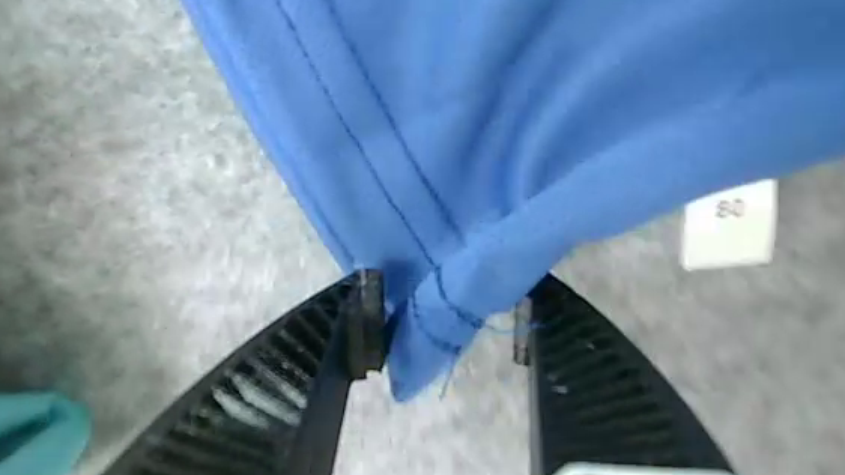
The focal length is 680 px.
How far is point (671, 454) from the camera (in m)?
0.081
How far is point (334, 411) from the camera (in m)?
0.104
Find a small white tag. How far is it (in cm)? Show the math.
Pixel: (731, 221)
Opposite edges: (683, 224), (776, 224)
Apparent size = 776 − 683 = 93 px
Real size ≈ 1.8 cm
Distance = focal length × real size / apparent size = 680 × 1.8 / 93 = 13.2 cm
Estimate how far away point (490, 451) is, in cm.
15.2
